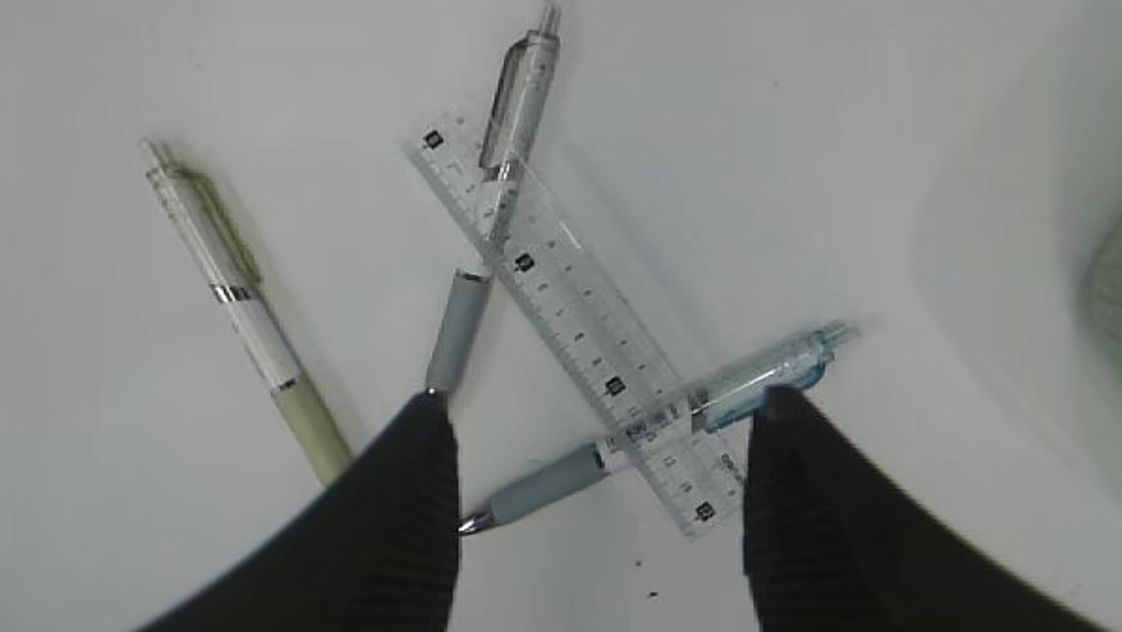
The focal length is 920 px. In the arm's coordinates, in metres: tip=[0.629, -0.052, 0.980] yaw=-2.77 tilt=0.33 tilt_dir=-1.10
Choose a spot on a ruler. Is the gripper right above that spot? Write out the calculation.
Ruler: at (564, 303)
Where the gripper would land: (604, 243)
Offset right in the image ~ -0.013 m
Offset up in the image ~ -0.020 m
Image right, in the arm's axes = (cos(yaw), sin(yaw)) = (cos(-2.77), sin(-2.77)) = (-0.932, -0.363)
Image up, in the arm's axes = (-sin(yaw), cos(yaw)) = (0.363, -0.932)
Move = offset right * image right + offset up * image up = -0.013 * (-0.932, -0.363) + (-0.020) * (0.363, -0.932) = (0.005, 0.023) m
Target = tip + move = (0.629, -0.052) + (0.005, 0.023) = (0.634, -0.029) m
Distance to move = sqrt(0.005**2 + 0.023**2) = 0.024 m
Lined up (within 0.02 m)? 0.024 >= 0.02, so no
